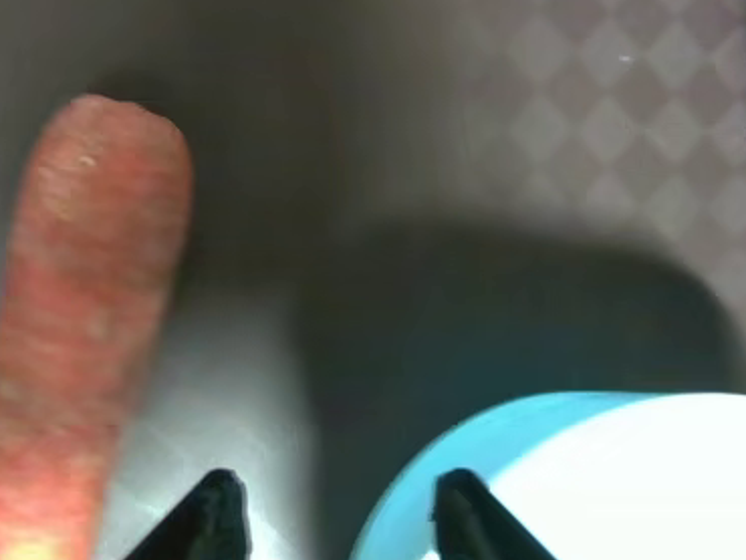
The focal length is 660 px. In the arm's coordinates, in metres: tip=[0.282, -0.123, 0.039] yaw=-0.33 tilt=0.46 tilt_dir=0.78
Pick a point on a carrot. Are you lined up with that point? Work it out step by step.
Carrot: pixel (101, 212)
Where the gripper would land: (281, 419)
Offset right in the picture: about -0.034 m
Offset up in the picture: about 0.042 m
Picture right, in the arm's axes = (cos(yaw), sin(yaw)) = (cos(-0.33), sin(-0.33)) = (0.946, -0.324)
Picture up, in the arm's axes = (-sin(yaw), cos(yaw)) = (0.324, 0.946)
Move = offset right * picture right + offset up * picture up = -0.034 * (0.946, -0.324) + 0.042 * (0.324, 0.946) = (-0.019, 0.051) m
Target = tip + move = (0.282, -0.123) + (-0.019, 0.051) = (0.263, -0.072) m
Distance to move = sqrt((-0.019)^2 + 0.051^2) = 0.054 m
Lined up (within 0.02 m)? 0.054 >= 0.02, so no
